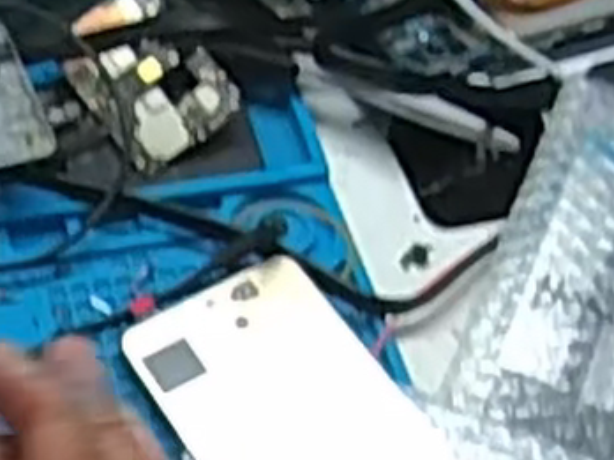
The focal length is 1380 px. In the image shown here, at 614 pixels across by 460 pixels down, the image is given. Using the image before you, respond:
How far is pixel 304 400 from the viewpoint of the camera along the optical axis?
1.530 feet

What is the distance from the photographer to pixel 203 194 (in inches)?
20.52

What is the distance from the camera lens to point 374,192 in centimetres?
54.6

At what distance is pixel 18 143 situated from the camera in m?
0.492

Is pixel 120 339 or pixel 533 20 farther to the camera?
pixel 533 20

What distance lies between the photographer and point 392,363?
1.608ft

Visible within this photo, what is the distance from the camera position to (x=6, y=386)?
333 mm

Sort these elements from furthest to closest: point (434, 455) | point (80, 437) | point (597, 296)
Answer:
point (597, 296)
point (434, 455)
point (80, 437)

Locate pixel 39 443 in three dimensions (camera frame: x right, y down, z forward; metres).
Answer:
(-0.064, 0.051, 0.326)

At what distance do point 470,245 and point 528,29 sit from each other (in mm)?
114

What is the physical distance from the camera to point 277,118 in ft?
1.854

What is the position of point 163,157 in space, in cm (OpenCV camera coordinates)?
(-5.5, -2.8, 52.6)

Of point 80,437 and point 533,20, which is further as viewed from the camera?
point 533,20

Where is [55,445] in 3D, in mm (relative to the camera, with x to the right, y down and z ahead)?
(-60, 52, 328)

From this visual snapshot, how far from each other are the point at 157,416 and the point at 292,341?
0.055 m

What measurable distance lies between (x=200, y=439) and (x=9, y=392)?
0.428ft

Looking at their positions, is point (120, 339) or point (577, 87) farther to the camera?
point (577, 87)

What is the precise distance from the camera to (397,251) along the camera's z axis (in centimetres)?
52.9

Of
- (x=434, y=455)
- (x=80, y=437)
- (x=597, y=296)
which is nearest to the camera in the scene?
(x=80, y=437)

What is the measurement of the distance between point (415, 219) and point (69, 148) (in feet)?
0.449

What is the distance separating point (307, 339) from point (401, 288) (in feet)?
0.168

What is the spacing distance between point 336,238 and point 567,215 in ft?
0.284

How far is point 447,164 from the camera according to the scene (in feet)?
1.784
